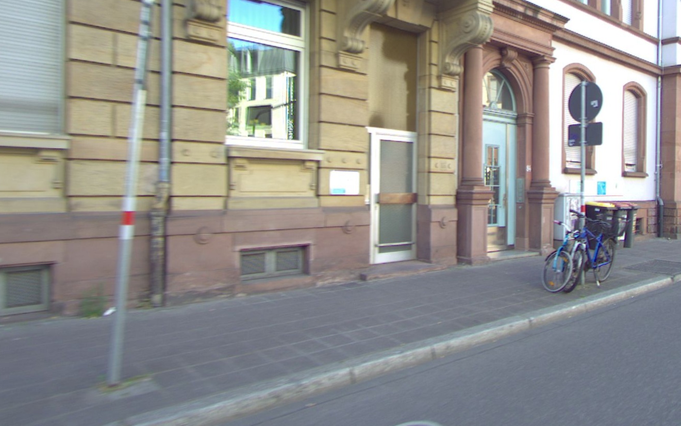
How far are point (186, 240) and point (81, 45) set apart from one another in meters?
2.30

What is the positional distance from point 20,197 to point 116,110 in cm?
126

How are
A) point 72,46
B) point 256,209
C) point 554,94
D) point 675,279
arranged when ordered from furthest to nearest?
point 554,94, point 675,279, point 256,209, point 72,46

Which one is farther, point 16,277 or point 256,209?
point 256,209

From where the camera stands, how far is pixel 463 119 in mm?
9090

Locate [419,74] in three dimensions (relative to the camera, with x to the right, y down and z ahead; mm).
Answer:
(1365, -2304, 8634)

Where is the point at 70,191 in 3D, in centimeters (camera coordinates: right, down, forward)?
(-281, -23, 565)

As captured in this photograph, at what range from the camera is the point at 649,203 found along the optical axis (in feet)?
45.0

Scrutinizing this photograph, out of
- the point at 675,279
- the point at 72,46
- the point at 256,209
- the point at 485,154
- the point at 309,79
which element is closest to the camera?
the point at 72,46

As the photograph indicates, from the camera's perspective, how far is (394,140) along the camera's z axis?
841cm

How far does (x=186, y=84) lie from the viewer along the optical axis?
611 cm

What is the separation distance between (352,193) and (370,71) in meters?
1.96

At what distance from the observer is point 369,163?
8106 mm

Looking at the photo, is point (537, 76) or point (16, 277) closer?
point (16, 277)

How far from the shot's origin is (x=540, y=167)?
33.6ft

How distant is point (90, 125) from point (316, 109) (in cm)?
287

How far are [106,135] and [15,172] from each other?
0.91 m

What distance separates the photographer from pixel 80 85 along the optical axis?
5.62 m

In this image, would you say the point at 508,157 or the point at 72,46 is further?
the point at 508,157

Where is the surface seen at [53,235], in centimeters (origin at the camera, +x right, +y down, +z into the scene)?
(-290, 22, 553)

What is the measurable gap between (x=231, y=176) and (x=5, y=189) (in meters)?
2.26

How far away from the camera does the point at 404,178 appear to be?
339 inches

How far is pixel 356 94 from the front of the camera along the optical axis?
7.54 metres
